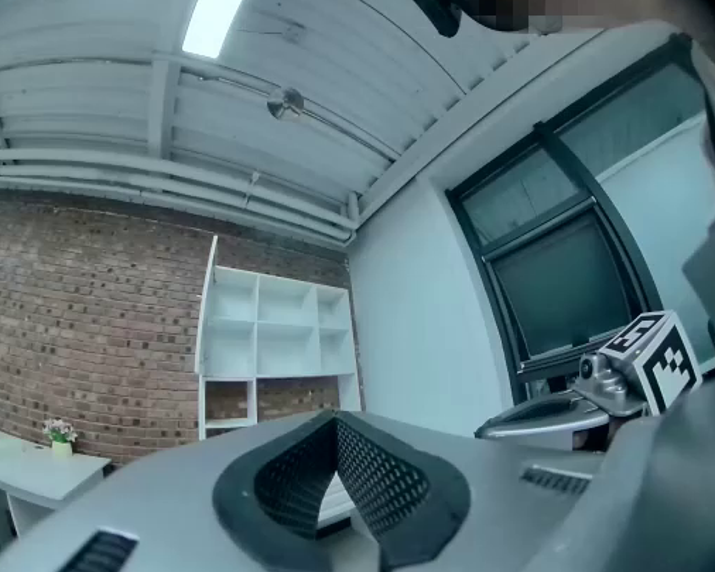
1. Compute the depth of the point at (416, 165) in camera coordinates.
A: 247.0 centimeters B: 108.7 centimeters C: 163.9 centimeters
C
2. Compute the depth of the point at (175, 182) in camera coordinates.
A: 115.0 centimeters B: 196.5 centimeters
A
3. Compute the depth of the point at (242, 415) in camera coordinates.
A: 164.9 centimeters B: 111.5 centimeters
B
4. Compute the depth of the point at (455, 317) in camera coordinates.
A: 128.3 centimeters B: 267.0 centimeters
A
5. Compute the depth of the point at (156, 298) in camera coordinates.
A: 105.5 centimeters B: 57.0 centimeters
A
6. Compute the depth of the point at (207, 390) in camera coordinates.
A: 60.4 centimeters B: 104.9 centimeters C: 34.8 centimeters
B
